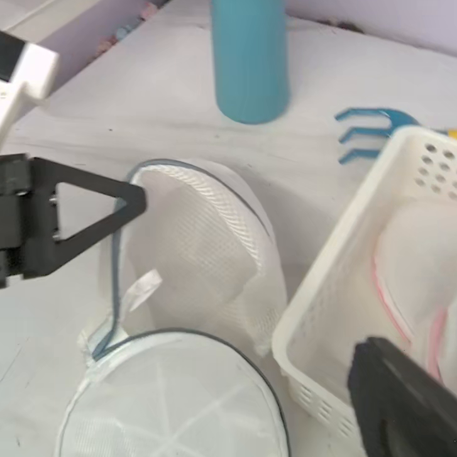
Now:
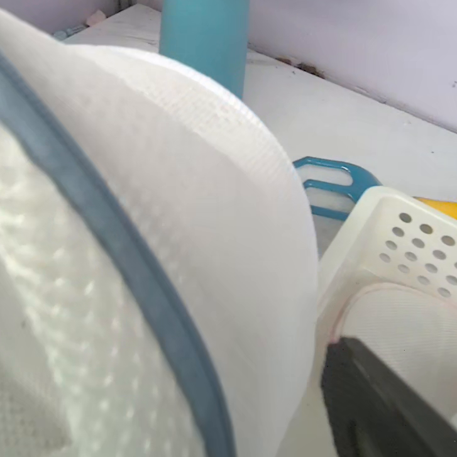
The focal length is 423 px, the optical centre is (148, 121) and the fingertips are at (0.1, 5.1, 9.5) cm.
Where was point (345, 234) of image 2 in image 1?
[377, 170]
